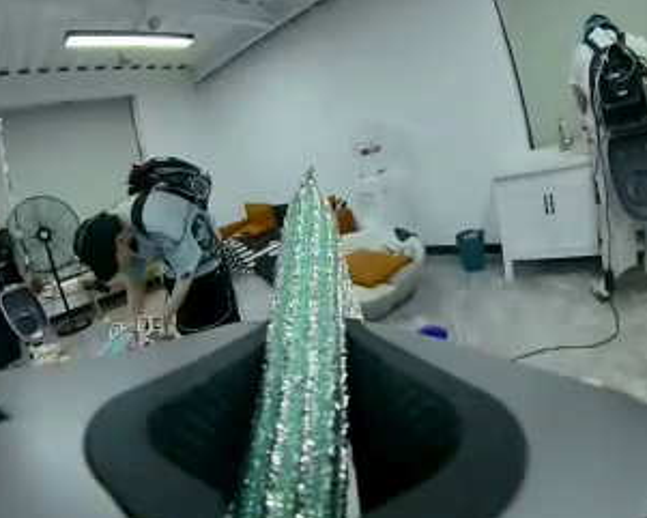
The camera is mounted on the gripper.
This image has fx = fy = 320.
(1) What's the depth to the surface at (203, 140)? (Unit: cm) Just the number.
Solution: 447.5
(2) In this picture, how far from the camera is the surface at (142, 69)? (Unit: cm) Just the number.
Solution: 362.1
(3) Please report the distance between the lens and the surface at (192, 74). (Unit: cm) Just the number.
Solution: 408.8
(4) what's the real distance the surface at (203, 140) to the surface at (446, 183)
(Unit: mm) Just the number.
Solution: 3581
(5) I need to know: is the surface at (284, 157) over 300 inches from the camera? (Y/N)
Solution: N.
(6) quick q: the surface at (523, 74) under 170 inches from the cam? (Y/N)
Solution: Y.
